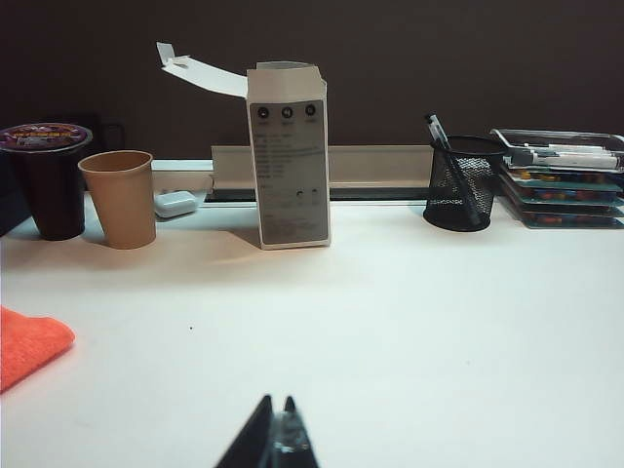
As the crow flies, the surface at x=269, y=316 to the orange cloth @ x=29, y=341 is 7.1 inches.
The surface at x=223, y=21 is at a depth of 24.8 inches.
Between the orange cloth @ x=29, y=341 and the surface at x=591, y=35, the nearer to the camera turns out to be the orange cloth @ x=29, y=341.
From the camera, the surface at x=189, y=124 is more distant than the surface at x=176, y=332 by 12.7 inches.
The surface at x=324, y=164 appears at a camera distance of 18.1 inches.
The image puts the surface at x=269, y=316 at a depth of 15.4 inches.
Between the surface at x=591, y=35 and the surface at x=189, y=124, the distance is 24.6 inches.
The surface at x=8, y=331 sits 13.4 inches from the camera.
